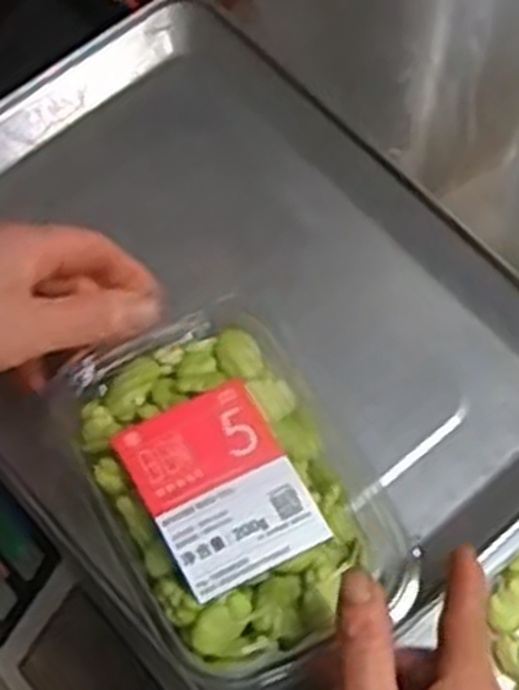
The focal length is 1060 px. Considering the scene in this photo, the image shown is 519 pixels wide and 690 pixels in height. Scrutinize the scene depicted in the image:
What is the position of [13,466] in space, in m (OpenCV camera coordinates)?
(-0.113, 0.056, 0.490)

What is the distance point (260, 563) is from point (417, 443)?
10.4cm

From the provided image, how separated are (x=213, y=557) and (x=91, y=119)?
0.26 meters

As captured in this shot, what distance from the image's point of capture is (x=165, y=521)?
423mm

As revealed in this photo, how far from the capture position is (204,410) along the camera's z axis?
0.45 m

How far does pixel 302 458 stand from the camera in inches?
17.50

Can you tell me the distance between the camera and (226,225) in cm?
54.2

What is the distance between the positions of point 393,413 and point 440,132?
0.20 metres

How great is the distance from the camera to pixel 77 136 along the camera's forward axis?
0.56m

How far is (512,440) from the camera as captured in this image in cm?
47.4

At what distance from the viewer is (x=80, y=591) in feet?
1.60

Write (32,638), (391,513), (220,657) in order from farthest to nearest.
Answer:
(32,638), (391,513), (220,657)

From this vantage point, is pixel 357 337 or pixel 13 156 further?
pixel 13 156

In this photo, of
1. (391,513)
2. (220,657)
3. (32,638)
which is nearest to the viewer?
(220,657)

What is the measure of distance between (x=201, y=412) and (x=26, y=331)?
0.08 metres

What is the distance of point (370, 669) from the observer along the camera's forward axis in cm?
36.6

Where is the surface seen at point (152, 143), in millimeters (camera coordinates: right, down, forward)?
(-55, -103, 563)

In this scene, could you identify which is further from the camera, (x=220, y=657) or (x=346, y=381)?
(x=346, y=381)

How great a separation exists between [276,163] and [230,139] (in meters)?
0.03

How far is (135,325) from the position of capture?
0.44 metres

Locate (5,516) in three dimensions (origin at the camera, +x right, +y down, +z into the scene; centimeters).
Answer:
(-12.2, 8.3, 51.0)

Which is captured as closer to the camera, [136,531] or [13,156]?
[136,531]

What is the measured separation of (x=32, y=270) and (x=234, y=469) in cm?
11.4
